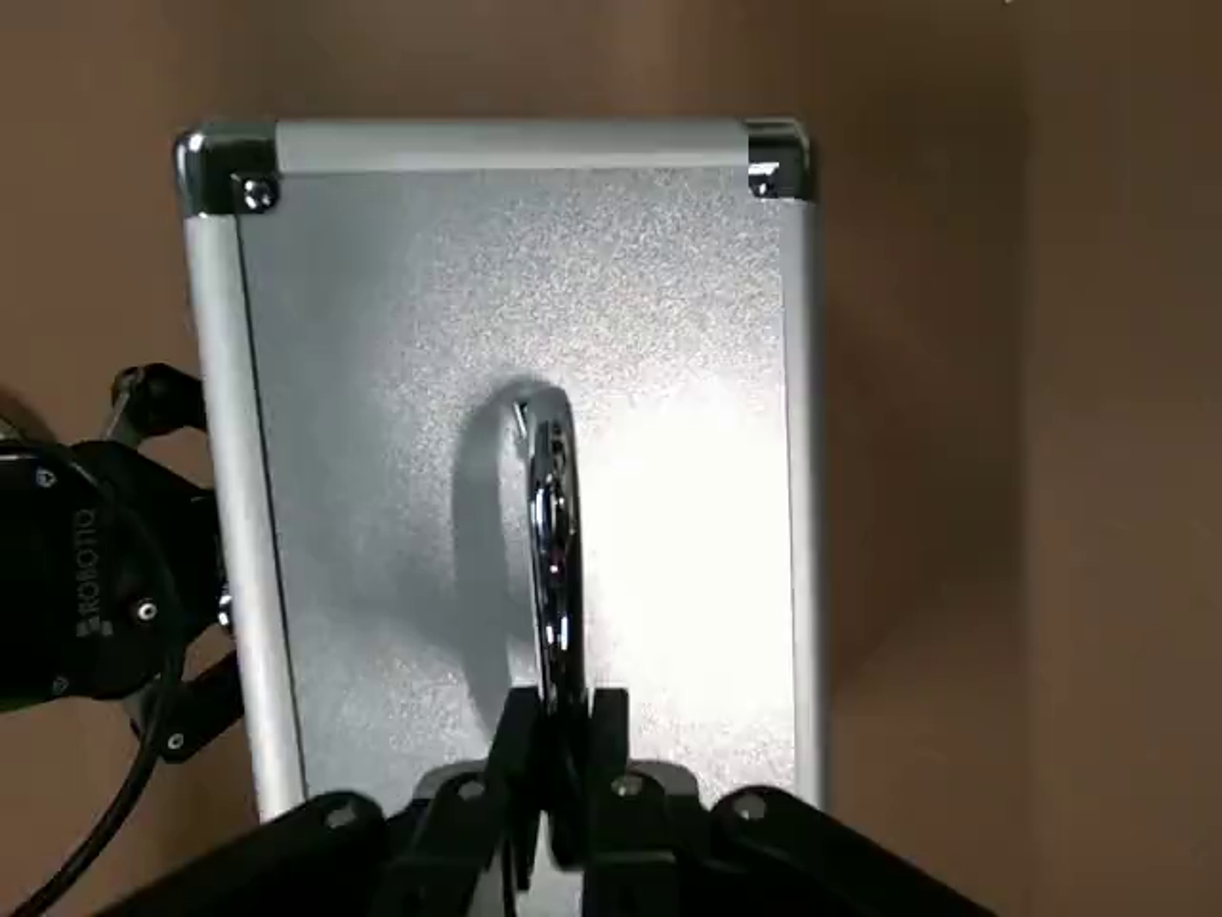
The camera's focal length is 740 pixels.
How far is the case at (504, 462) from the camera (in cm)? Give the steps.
True span ≈ 13.8 cm
Edges: (215, 471), (816, 454)
Span in pixels = √((816 - 215)² + (471 - 454)²) = 601 px
Depth = focal length · true span / span in pixels = 740 · 13.8 / 601 = 17.0 cm
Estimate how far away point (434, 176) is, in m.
0.158
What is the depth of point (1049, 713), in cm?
33.6
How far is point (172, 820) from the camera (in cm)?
49.4
